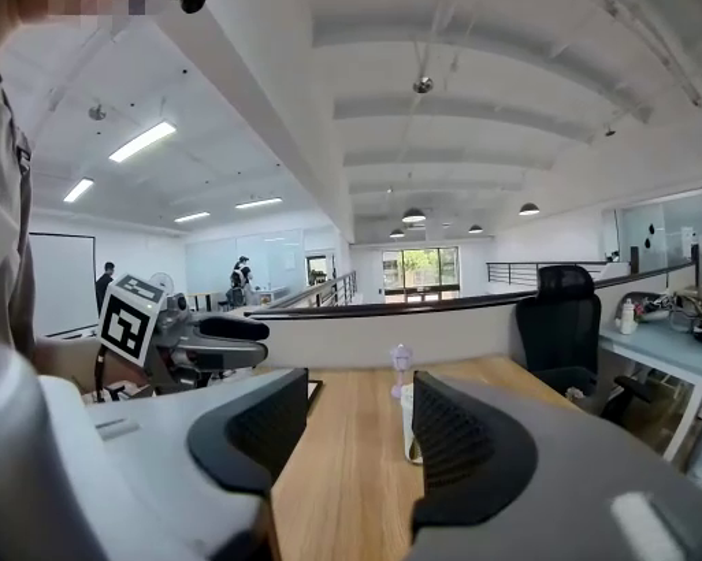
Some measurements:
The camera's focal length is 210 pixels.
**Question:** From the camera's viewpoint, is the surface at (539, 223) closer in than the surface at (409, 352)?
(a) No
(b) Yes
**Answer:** (a) No

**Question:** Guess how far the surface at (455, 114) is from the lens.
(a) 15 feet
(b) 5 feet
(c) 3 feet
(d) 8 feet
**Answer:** (d) 8 feet

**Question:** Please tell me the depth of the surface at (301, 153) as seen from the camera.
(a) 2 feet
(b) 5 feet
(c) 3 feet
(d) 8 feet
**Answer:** (b) 5 feet

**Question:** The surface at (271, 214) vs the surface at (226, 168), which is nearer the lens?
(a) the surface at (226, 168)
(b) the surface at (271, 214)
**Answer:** (a) the surface at (226, 168)

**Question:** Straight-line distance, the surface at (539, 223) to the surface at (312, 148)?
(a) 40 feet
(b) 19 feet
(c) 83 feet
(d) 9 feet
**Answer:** (b) 19 feet

